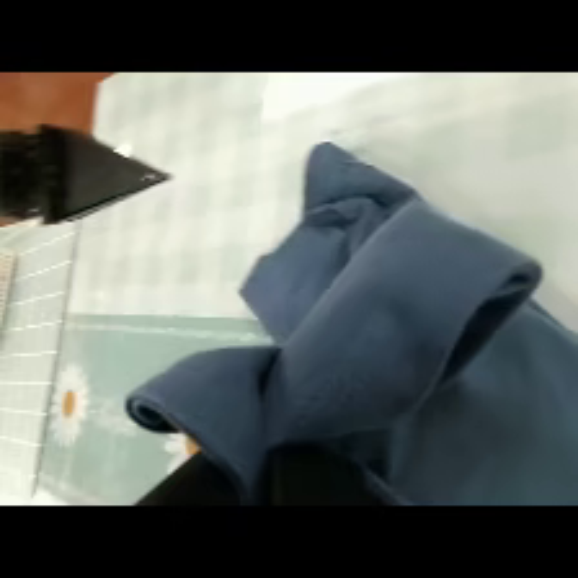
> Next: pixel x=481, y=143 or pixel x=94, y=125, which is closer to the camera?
pixel x=481, y=143
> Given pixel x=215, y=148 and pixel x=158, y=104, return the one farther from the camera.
pixel x=158, y=104
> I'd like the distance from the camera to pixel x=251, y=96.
636mm
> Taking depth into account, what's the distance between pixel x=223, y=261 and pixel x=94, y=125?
439mm
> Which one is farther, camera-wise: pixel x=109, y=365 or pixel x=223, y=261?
pixel x=109, y=365
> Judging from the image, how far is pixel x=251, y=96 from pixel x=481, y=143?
288mm
